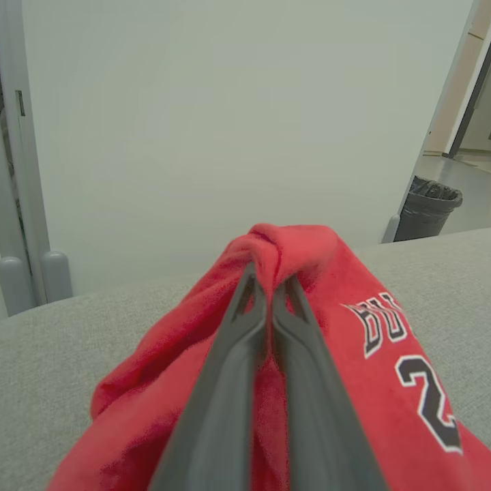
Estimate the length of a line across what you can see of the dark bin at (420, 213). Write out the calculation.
True size ≈ 15.2 cm
Opposite edges: (402, 206), (445, 222)
Size in the image = √((445 − 402)² + (222 − 206)²) = 46 px
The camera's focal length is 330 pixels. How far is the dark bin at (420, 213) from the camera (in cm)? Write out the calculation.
Distance from the camera = focal length × true size ÷ size in the image = 330 × 15.2 ÷ 46 = 109.0 cm
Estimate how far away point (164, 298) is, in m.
0.327
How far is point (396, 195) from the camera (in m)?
1.015
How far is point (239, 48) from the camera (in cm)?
58.6
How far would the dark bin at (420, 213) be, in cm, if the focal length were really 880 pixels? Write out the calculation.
Distance from the camera = focal length × true size ÷ size in the image = 880 × 15.2 ÷ 46 = 290.8 cm
